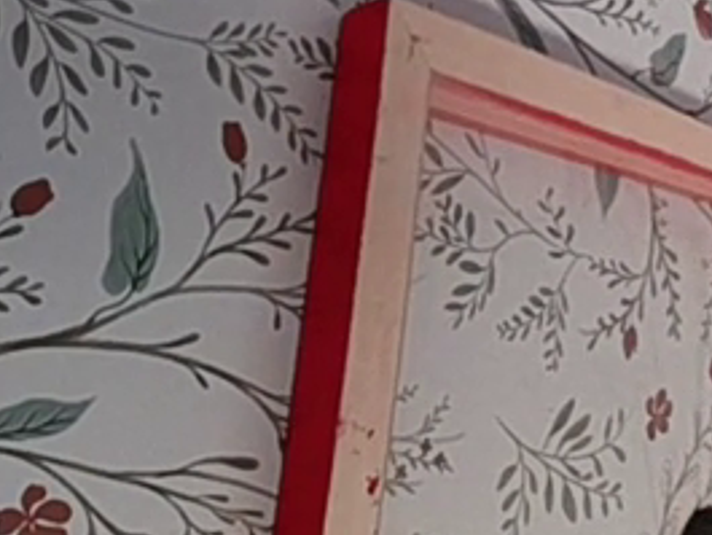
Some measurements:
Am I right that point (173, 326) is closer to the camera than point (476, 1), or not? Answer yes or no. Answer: yes
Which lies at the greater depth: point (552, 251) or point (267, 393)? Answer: point (552, 251)
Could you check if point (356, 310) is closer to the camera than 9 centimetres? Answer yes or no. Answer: no
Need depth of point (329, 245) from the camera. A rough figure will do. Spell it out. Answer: twenty-two centimetres
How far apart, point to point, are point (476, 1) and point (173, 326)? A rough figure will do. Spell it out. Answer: thirteen centimetres
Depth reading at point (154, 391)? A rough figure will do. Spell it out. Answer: twenty centimetres
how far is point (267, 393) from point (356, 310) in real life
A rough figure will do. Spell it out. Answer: three centimetres
